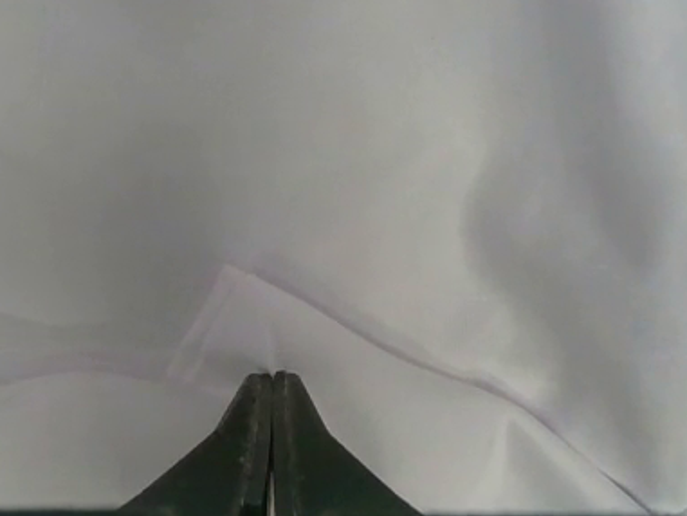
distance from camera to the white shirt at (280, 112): 152 millimeters
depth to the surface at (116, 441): 174 millimeters
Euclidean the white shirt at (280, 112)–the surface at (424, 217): 41 millimeters
